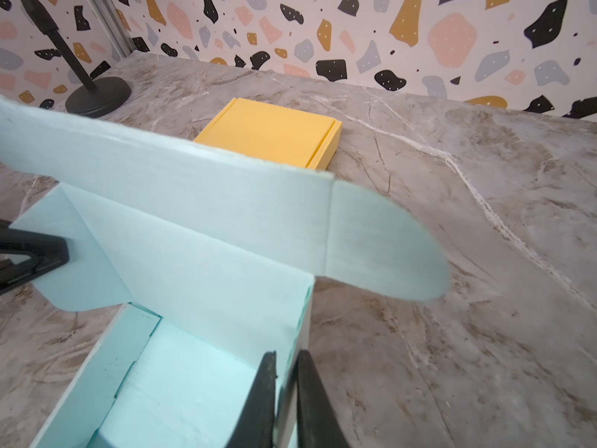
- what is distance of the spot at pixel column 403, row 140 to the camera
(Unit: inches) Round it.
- About 13 inches
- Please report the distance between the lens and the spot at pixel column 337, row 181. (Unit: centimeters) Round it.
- About 6 centimeters
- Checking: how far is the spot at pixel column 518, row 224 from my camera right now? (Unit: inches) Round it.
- About 10 inches
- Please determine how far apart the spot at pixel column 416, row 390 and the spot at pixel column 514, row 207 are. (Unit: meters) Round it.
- About 0.20 meters
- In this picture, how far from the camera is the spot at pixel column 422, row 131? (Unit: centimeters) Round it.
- About 34 centimeters
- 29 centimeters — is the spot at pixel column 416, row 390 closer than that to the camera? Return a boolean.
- True
